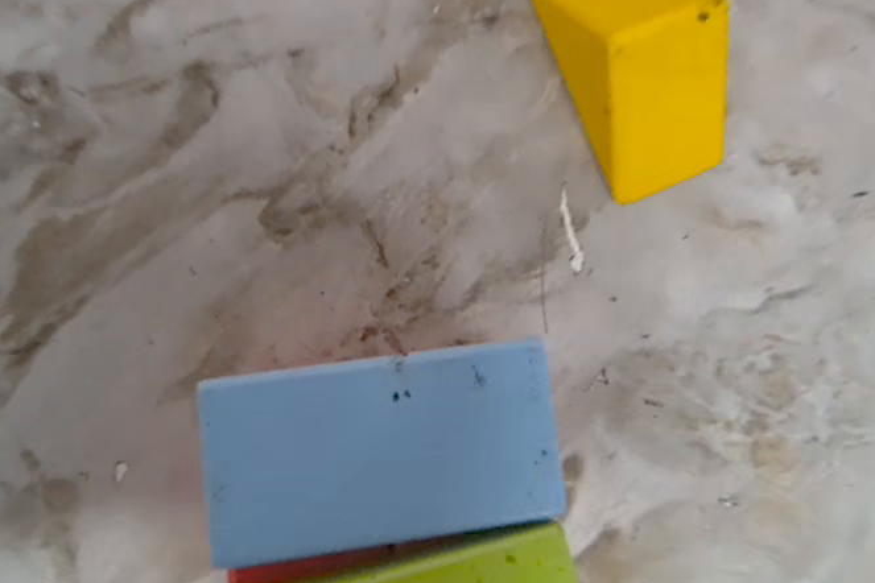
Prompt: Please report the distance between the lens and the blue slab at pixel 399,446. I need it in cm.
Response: 15.1

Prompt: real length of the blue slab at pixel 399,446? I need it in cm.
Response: 5.9

